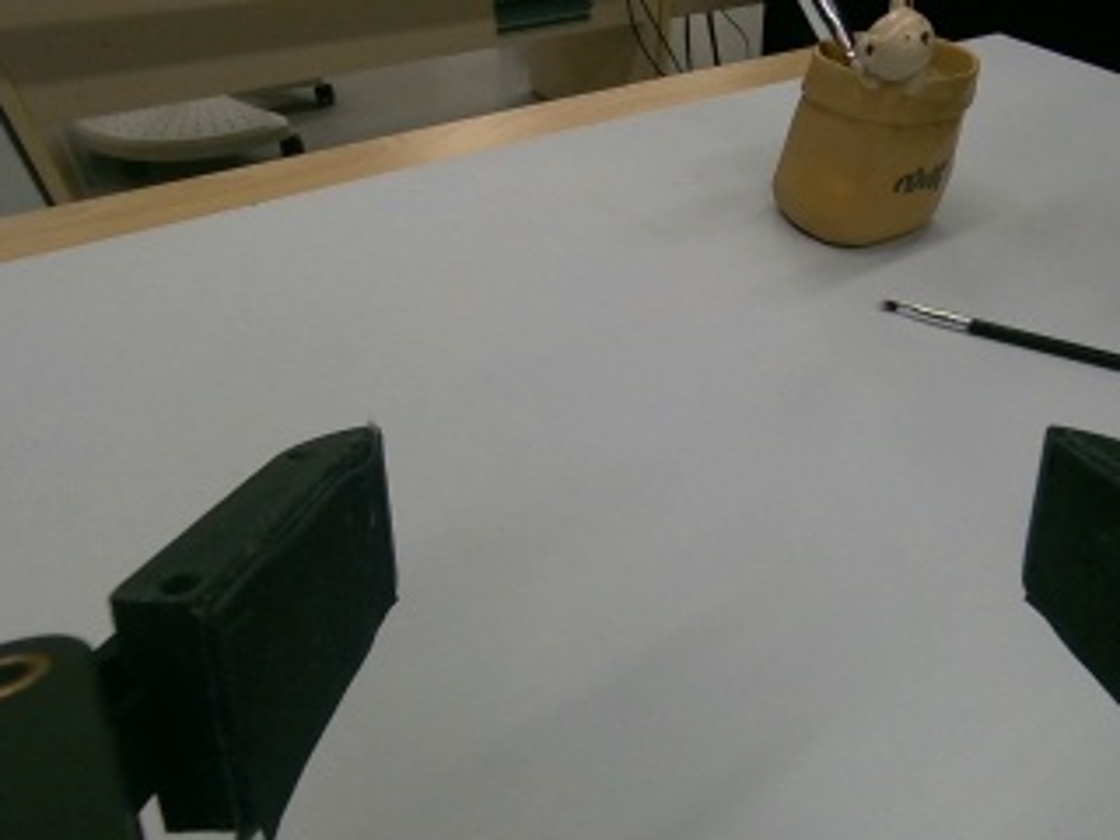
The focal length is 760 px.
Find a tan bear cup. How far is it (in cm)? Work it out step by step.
Position in the image: (862, 169)
Edge pixels: (794, 112), (954, 163)
Apparent size = √((954 - 794)² + (163 - 112)²) = 168 px
Actual size ≈ 7.9 cm
Depth = focal length × actual size / apparent size = 760 × 7.9 / 168 = 35.7 cm
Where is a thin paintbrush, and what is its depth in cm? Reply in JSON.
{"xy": [932, 316], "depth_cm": 32.6}
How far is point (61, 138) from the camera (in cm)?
138.8
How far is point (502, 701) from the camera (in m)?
0.195
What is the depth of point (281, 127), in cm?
175.3
